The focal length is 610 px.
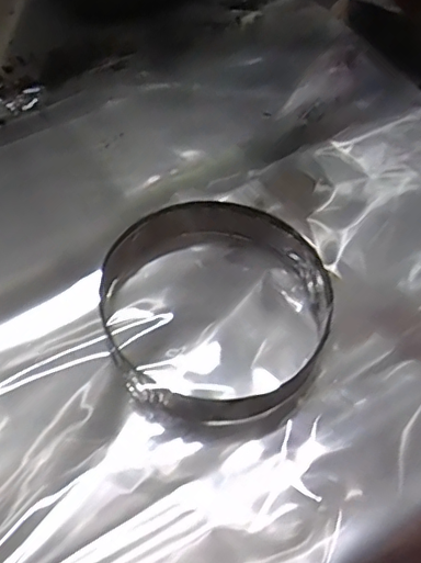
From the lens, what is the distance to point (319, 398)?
510mm

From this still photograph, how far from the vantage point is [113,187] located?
0.633m

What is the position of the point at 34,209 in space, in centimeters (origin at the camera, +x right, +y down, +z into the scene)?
(-18.0, -7.4, 62.0)

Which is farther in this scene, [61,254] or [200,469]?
[61,254]

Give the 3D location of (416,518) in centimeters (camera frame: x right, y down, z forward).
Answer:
(15.5, 17.9, 47.4)

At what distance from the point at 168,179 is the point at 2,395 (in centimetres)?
26.8

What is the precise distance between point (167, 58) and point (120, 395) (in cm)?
43.9

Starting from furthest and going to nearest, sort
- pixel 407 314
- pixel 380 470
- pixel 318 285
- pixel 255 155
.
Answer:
pixel 255 155
pixel 407 314
pixel 318 285
pixel 380 470

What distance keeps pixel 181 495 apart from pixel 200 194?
0.935ft

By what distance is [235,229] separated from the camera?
0.573m

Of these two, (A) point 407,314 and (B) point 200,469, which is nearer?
(B) point 200,469

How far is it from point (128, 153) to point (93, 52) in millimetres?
162

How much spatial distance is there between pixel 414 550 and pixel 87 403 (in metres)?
0.279

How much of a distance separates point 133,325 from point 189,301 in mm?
85

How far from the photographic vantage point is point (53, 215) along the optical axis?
2.032ft

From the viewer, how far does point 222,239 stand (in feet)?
1.911

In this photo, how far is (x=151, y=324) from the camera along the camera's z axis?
53.9 centimetres

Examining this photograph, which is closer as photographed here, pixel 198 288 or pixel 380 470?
pixel 380 470

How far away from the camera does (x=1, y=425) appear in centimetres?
50.4

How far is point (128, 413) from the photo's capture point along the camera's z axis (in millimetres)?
512

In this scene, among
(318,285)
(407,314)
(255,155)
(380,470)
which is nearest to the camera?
(380,470)

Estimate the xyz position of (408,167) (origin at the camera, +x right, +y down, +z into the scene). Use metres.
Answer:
(0.197, -0.114, 0.621)

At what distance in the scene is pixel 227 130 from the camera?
2.163 ft
